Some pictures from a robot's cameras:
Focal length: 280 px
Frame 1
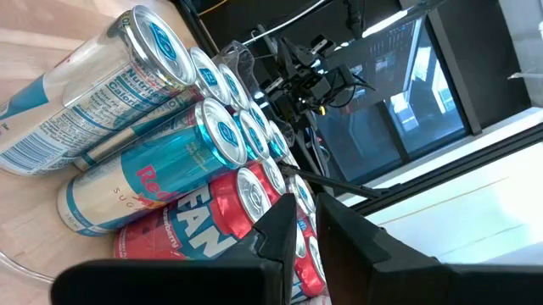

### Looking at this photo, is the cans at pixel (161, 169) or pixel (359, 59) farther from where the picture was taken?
pixel (359, 59)

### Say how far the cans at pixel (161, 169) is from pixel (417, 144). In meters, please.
3.7

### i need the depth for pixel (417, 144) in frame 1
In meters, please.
3.4

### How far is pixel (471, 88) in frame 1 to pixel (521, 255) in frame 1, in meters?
1.9

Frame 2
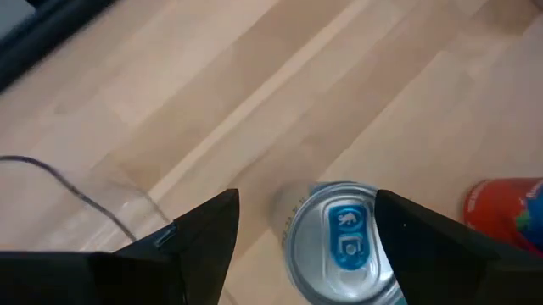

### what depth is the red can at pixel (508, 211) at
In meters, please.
0.2

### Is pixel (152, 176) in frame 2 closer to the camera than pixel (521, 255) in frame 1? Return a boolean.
True

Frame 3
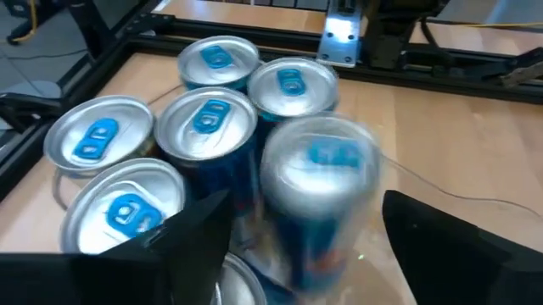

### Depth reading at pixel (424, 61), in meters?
0.3

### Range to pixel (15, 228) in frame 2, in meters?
0.2

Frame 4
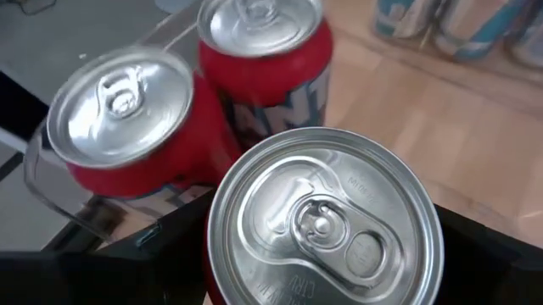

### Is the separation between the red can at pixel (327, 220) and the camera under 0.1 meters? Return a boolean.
True

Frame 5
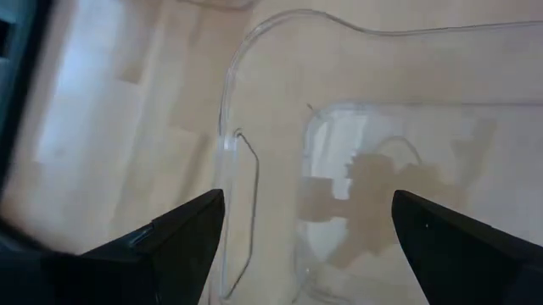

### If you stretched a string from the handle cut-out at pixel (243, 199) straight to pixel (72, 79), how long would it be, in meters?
0.2

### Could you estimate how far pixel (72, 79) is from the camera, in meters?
0.3

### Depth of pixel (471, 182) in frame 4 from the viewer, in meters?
0.2

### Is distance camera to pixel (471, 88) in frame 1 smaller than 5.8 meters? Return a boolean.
True

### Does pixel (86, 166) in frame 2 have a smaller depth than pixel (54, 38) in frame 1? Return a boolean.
True

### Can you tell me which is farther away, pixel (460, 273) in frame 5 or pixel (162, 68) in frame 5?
pixel (162, 68) in frame 5

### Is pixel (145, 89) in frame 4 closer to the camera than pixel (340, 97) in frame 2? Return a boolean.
True

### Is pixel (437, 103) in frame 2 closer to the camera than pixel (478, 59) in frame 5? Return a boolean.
False

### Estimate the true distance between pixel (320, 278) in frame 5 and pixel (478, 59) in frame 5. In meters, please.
0.2

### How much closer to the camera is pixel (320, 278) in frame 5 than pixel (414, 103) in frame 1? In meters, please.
3.1

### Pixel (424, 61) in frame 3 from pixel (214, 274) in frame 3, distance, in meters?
0.4

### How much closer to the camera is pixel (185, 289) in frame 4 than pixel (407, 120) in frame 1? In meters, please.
3.3

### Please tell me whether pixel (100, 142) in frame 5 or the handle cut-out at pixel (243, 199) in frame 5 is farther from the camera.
pixel (100, 142) in frame 5

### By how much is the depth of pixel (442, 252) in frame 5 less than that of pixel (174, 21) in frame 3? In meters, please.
0.3

